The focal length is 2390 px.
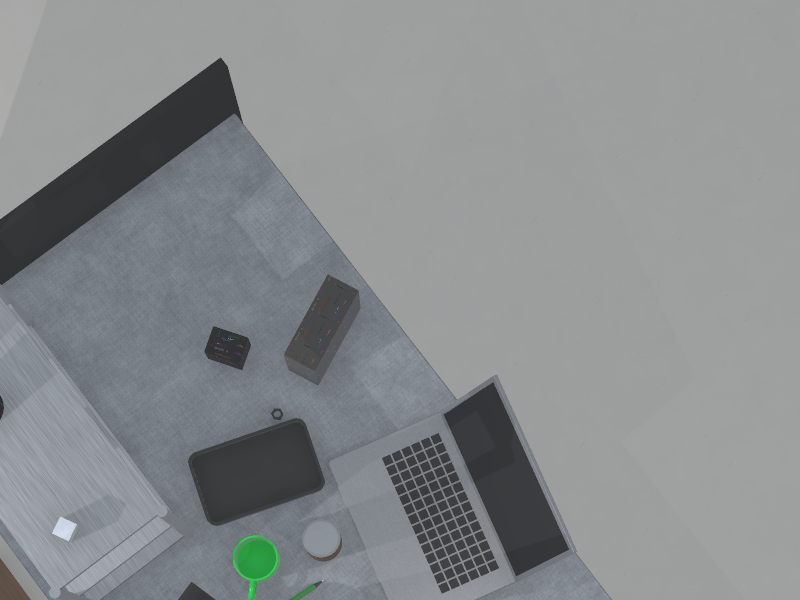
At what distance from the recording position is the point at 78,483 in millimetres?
3791

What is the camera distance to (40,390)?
3.816 metres

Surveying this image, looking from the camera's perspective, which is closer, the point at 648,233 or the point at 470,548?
the point at 470,548

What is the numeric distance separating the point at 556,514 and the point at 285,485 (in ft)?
1.674

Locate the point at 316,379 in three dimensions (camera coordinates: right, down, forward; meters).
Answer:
(-0.147, 0.140, 4.221)

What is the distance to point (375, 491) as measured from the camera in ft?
13.969

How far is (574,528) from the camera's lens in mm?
4867

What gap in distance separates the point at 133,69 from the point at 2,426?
4.607 feet

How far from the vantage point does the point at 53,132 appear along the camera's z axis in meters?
5.007

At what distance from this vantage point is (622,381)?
16.133ft

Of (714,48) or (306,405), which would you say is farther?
(714,48)

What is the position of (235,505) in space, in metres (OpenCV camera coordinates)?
(-0.293, 0.366, 4.263)

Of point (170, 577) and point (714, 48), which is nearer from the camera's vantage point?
point (170, 577)

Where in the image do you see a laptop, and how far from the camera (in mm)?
[453,502], 4253 mm

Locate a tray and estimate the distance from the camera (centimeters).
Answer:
(256, 472), 427.3 centimeters

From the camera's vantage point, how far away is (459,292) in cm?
494.9

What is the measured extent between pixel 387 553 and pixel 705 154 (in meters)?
1.256

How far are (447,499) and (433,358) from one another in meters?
0.711

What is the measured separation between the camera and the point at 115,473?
3.793m
